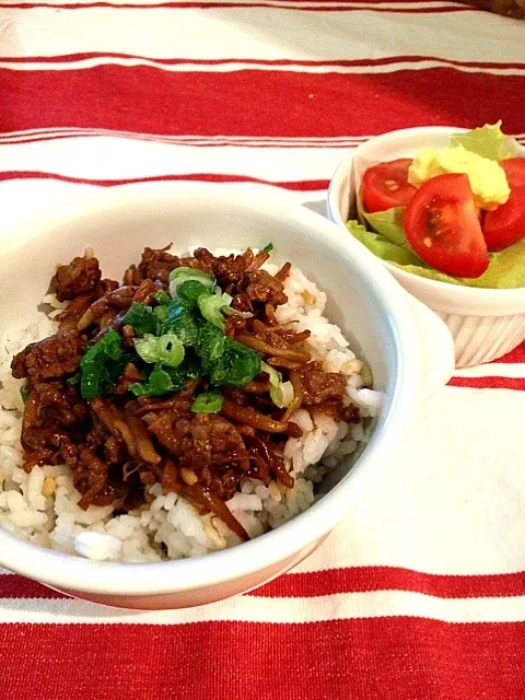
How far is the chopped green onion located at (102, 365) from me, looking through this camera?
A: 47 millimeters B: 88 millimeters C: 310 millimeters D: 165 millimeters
C
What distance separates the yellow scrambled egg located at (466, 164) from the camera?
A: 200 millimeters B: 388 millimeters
B
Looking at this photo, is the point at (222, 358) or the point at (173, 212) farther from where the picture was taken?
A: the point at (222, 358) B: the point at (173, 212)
B
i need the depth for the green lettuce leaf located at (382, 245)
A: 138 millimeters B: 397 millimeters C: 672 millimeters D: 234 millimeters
B
